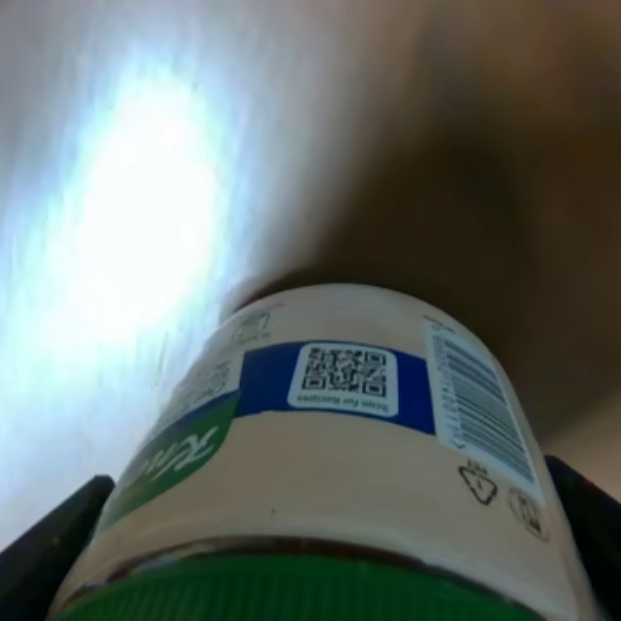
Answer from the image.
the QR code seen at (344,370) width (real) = 1.1cm
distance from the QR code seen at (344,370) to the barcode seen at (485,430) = 2.0cm
